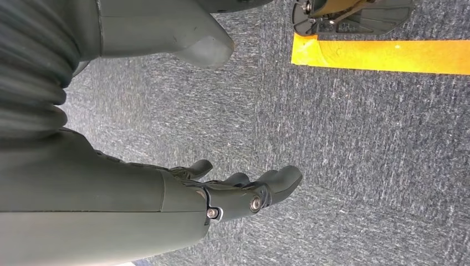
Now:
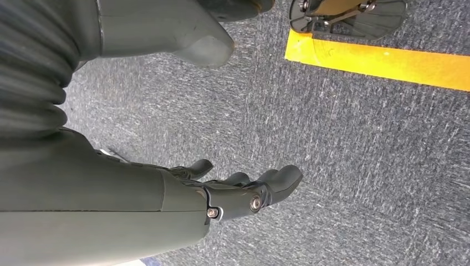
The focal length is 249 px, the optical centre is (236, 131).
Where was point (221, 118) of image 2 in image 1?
[231, 130]
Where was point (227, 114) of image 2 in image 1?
[237, 125]
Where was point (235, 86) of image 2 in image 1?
[243, 96]
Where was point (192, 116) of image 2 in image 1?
[201, 131]
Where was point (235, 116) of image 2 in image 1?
[245, 126]
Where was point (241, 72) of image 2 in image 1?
[248, 81]
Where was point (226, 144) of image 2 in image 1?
[239, 156]
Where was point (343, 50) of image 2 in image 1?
[351, 48]
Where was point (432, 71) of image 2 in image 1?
[448, 59]
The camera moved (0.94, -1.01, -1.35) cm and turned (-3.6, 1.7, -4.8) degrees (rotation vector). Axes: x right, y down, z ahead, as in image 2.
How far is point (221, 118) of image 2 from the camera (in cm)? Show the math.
Same point in image 1: (231, 130)
Lens distortion: small
With the camera's turn undone = (231, 130) rotated by (3.6, -1.7, 4.8) degrees = (224, 114)
Parallax in y = 114 - 118 = -4 px, too small to triangulate
Depth by eye ~ 61.0 cm
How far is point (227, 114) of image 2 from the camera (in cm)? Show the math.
Same point in image 1: (237, 125)
Lens distortion: small
With the camera's turn undone = (237, 125) rotated by (3.6, -1.7, 4.8) degrees = (231, 109)
Parallax in y = 109 - 114 = -5 px, too small to triangulate
Depth by eye ~ 59.9 cm
